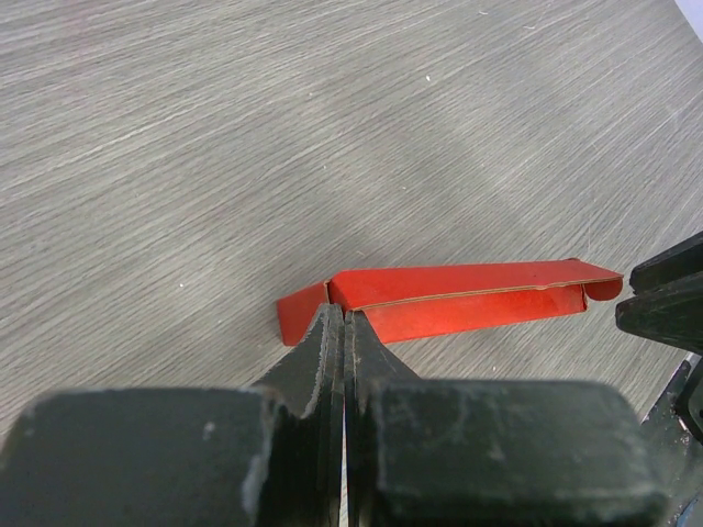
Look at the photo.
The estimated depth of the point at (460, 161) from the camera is 298 millimetres.
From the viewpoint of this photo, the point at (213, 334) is 213 millimetres away.
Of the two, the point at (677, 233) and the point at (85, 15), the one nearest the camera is the point at (85, 15).
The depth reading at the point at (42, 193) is 199 millimetres.
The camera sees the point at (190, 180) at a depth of 226 millimetres.
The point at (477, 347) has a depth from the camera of 268 millimetres.
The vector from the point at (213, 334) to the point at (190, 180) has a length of 82 millimetres.
